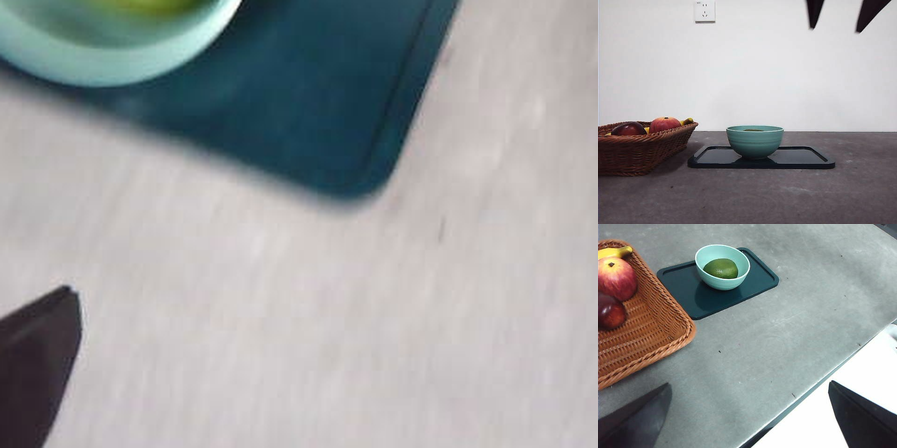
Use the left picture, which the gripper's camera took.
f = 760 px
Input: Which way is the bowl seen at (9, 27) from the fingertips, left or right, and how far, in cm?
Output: left by 14.0 cm
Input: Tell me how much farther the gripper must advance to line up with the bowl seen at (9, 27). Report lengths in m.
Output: about 0.195 m
